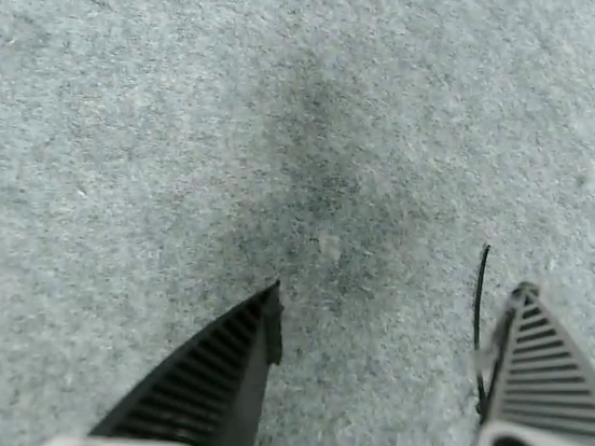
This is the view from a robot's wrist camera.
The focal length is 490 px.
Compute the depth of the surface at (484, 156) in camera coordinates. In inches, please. 9.8 in
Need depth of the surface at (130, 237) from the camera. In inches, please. 7.3 in
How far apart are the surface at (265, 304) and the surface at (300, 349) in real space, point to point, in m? 0.068 m
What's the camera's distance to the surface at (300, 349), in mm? 183 mm
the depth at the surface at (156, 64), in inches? 8.7 in
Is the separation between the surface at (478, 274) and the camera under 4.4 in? no
